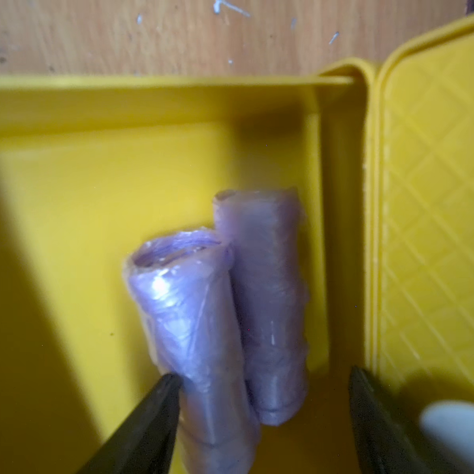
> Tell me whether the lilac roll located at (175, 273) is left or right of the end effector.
left
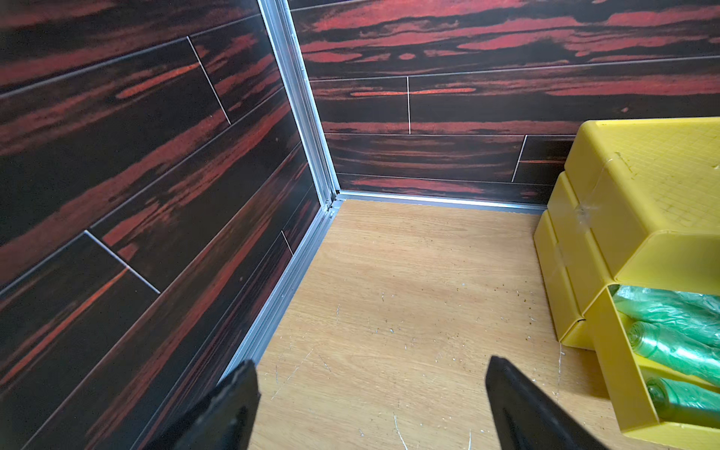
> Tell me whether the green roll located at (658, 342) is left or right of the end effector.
right
